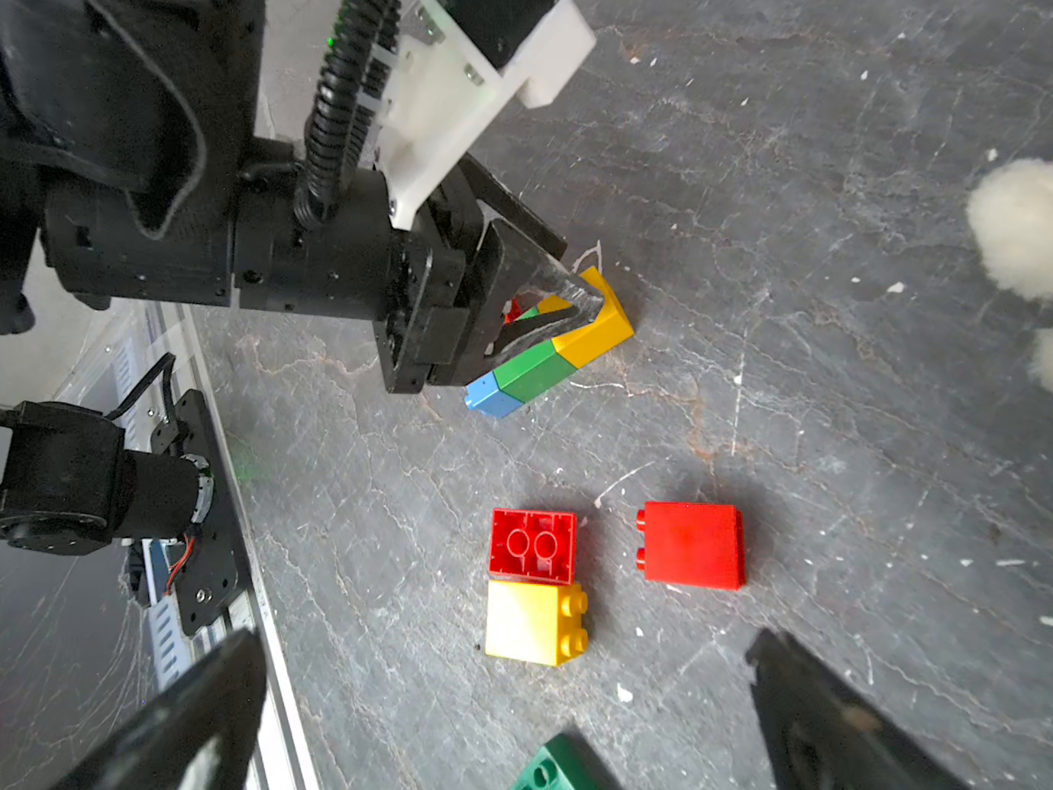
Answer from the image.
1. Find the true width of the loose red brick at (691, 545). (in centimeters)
4.1 centimeters.
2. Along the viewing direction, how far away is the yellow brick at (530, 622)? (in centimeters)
24.4 centimeters.
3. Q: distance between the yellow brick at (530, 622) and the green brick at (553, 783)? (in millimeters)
63 millimeters.
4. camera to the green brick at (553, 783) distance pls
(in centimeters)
23.0 centimeters.
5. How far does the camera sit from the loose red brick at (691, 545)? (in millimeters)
220 millimeters.
